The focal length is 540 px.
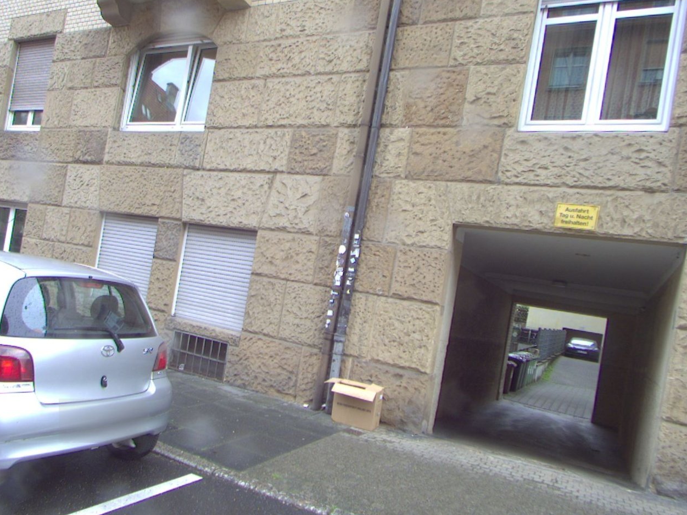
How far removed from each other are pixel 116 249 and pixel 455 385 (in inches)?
255

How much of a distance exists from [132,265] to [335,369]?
4.08 m

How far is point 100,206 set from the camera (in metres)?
8.92

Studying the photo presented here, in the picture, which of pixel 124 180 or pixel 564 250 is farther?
pixel 124 180

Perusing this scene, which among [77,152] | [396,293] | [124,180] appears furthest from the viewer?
[77,152]

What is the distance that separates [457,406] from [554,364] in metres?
18.8

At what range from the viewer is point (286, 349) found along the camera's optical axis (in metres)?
7.04

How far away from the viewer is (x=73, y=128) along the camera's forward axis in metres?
9.49

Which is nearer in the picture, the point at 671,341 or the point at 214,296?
the point at 671,341

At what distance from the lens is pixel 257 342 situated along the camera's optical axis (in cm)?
725

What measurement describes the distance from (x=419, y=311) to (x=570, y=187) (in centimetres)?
200

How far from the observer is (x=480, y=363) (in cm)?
1196

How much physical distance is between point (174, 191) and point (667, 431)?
6.79 m

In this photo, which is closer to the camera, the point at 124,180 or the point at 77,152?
the point at 124,180

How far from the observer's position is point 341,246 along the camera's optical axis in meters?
6.77

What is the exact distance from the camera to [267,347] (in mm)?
7186

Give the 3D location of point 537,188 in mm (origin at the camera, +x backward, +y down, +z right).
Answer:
(-6085, -702, 2042)

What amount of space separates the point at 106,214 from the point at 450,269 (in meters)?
5.93

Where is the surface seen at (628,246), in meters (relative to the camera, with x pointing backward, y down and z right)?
(-6.18, -0.11, 3.03)

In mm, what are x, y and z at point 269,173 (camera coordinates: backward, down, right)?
(-7575, -1120, -1048)

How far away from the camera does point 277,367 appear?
278 inches

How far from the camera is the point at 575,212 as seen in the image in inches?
232

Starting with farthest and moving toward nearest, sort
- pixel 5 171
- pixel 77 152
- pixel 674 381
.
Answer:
pixel 5 171 → pixel 77 152 → pixel 674 381
